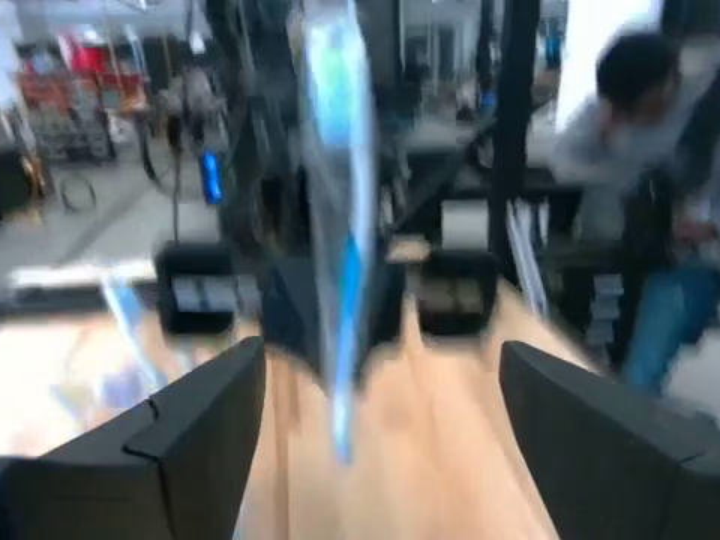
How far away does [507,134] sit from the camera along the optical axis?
59.0 cm

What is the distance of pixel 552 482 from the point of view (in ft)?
0.285

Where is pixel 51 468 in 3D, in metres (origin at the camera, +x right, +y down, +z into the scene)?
(-0.026, 0.017, 0.040)

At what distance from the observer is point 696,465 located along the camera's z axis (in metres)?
0.058

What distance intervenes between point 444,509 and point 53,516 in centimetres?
40.1

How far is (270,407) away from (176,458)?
18.38 inches

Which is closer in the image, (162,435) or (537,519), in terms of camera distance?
(162,435)

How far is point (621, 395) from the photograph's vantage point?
79 mm

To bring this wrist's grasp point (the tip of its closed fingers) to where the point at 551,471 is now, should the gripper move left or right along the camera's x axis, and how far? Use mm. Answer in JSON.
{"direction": "right", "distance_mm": 29}

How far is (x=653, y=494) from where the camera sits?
0.063 metres

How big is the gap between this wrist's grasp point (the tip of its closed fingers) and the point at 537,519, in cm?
34.9

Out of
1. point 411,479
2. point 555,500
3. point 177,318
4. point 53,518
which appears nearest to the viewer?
point 53,518

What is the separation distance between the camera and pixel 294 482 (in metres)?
0.412

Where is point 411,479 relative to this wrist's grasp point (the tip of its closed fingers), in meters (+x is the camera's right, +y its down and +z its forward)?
(0.039, 0.161, 0.310)

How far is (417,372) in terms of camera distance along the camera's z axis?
1.901 ft

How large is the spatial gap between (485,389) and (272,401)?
0.238 m

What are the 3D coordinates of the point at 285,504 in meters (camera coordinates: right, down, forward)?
(-0.060, 0.190, 0.389)

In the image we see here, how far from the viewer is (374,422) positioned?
19.37 inches

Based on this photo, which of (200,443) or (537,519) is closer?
(200,443)

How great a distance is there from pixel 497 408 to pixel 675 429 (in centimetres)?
47.7

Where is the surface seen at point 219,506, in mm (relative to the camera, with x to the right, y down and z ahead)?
(-23, 39, 78)

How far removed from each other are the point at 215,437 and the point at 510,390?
0.198 feet

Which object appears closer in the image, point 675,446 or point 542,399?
point 675,446

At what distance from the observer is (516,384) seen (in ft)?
0.327

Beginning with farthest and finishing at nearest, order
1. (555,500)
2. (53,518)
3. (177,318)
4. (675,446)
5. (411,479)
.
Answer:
(411,479)
(177,318)
(555,500)
(675,446)
(53,518)

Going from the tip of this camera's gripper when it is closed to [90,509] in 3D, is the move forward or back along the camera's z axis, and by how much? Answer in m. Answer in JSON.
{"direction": "back", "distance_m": 0.065}

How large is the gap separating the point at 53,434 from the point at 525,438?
0.503 m
